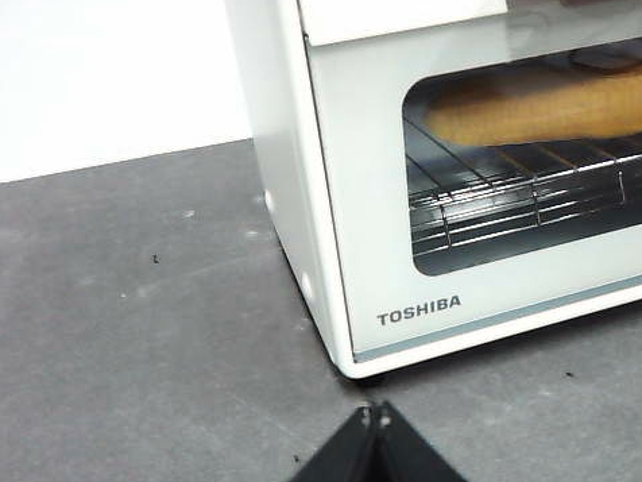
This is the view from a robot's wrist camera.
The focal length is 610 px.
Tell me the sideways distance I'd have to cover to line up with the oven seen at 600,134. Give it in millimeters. The left-right offset of the oven seen at 600,134 with respect to the end effector is 114 millimeters right.
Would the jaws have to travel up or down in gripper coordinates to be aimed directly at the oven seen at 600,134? For pointing at the oven seen at 600,134, the required vertical shift in gripper coordinates is up.
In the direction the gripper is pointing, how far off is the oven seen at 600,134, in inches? The axial distance from the jaws to the oven seen at 600,134 is 8.6 inches.
